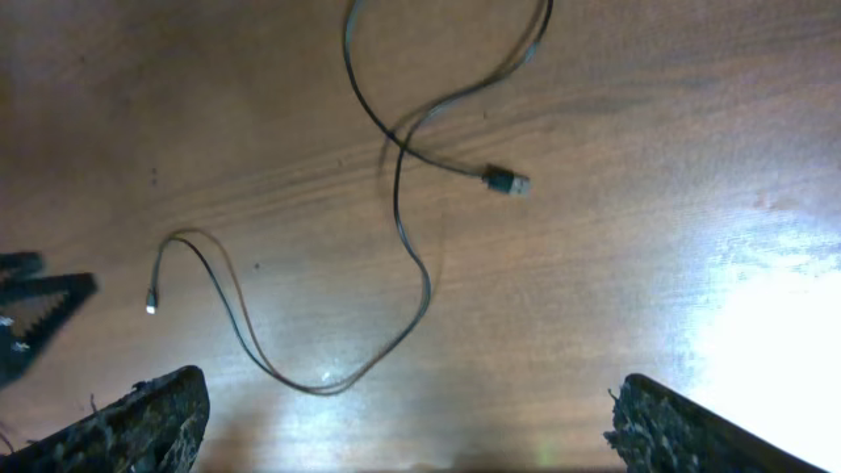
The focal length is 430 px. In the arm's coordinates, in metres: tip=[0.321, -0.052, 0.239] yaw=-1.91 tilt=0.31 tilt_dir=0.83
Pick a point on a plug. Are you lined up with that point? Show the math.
Plug: at (509, 183)
Going straight down, the gripper lands at: (510, 187)
Offset right in the picture ≈ -0.001 m
Offset up in the picture ≈ 0.004 m
Picture right, in the arm's axes = (cos(yaw), sin(yaw)) = (cos(-1.91), sin(-1.91)) = (-0.333, -0.943)
Picture up, in the arm's axes = (-sin(yaw), cos(yaw)) = (0.943, -0.333)
Move = offset right · picture right + offset up · picture up = -0.001 · (-0.333, -0.943) + 0.004 · (0.943, -0.333) = (0.004, 0.000) m
New position = tip + move = (0.321, -0.052) + (0.004, 0.000) = (0.325, -0.052) m
Length of the move = √(0.004² + 0.000²) = 0.004 m
Lined up (within 0.02 m)? 0.004 < 0.02, so yes
